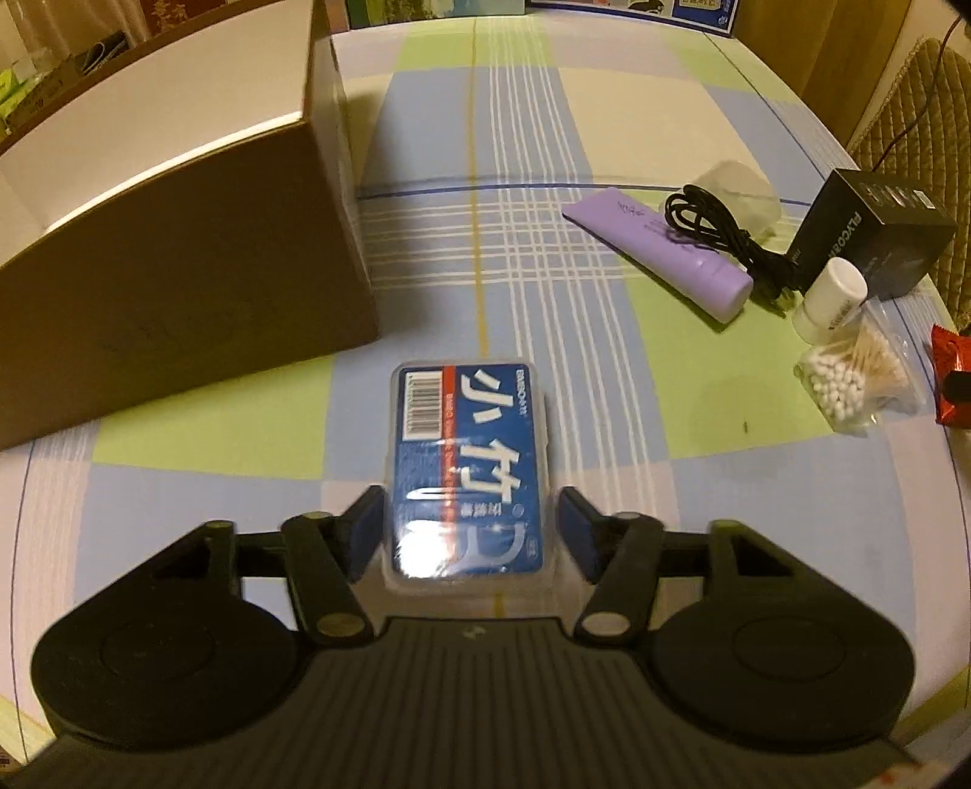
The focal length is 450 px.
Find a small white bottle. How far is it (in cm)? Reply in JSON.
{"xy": [837, 291], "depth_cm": 16.3}
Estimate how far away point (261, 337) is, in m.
0.178
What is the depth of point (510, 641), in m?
0.058
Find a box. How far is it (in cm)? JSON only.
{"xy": [180, 242], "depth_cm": 11.9}
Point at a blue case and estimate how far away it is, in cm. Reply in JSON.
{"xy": [466, 513], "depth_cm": 13.4}
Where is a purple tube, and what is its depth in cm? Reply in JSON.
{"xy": [706, 278], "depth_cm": 18.9}
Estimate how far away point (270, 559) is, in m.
0.088
